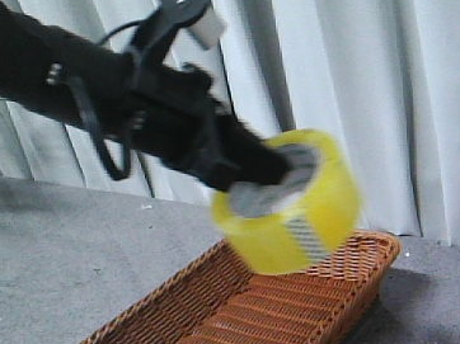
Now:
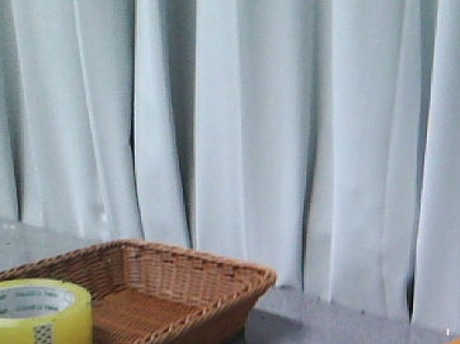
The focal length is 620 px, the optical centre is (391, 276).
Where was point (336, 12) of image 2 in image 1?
out of view
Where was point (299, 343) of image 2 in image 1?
[430, 303]
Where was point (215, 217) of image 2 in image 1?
hidden
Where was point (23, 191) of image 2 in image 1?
[149, 170]
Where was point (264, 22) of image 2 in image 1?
out of view
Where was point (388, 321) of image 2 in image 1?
out of view
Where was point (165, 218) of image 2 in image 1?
hidden
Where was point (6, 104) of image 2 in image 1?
hidden
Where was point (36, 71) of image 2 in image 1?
hidden
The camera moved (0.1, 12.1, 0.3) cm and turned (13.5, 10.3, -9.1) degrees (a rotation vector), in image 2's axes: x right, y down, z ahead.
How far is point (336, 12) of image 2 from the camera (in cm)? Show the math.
Match in image 1: out of view, so can't triangulate
Estimated depth ≈ 68.5 cm
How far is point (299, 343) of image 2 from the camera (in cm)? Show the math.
Match in image 1: (430, 303)
Lens distortion: small
Corrected for the turn = (430, 303) rotated by (-13.5, -10.3, 9.1) degrees = (300, 451)
Parallax in y = 451 − 343 = 108 px
Pixels from centre = 451 − 276 = 175 px
Depth = (focal length × move down − pixels from centre × move ahead) ÷ parallax = (620 × 12.1 − 175 × 0.3) ÷ 108 = (7502 − 52.5) ÷ 108 = 7449.5 ÷ 108 = 69.0 cm
